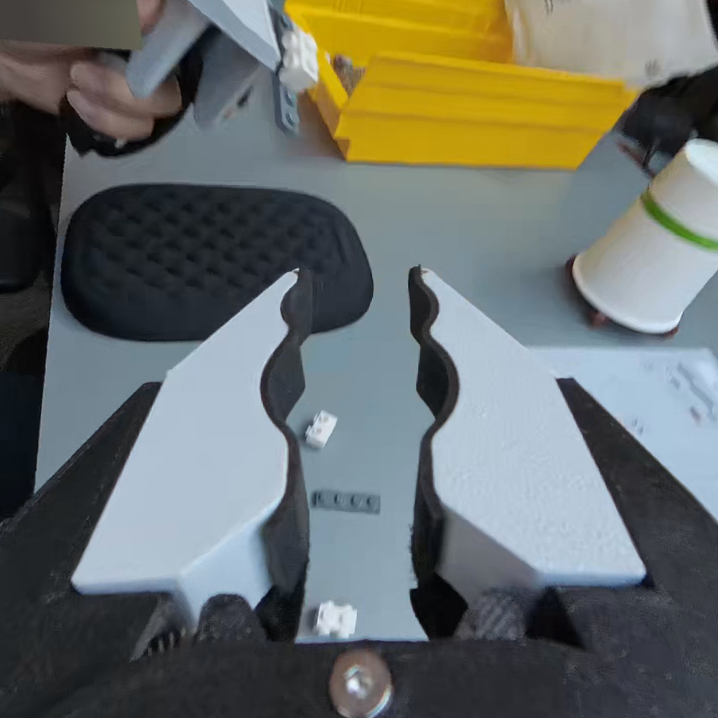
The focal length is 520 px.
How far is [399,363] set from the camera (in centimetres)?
32.6

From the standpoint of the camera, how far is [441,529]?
7.3 centimetres

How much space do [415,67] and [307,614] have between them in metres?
0.36

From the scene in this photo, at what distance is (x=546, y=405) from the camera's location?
3.50 inches

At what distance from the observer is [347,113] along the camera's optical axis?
39.7cm

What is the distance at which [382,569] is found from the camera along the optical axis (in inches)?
9.87

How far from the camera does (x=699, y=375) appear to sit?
388 millimetres

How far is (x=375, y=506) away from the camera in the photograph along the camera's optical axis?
0.27 meters

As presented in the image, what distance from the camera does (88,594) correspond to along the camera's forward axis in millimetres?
65

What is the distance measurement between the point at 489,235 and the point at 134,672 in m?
0.43

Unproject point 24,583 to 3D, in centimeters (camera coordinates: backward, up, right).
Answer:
(-6.6, -2.6, -4.0)

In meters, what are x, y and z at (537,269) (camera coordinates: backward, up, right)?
(-0.420, 0.076, 0.147)

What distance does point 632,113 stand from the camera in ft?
2.06

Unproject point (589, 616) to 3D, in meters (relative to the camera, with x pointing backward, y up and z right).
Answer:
(-0.061, -0.029, 0.026)
